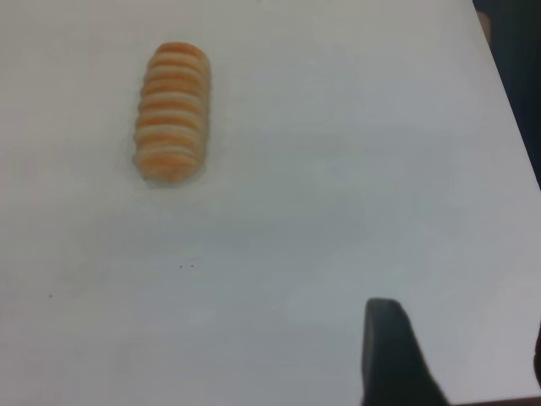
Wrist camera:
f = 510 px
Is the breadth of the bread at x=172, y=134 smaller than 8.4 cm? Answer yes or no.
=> yes
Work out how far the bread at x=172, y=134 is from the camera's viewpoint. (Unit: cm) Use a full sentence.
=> Measured from the camera, the bread at x=172, y=134 is 44.8 cm away.
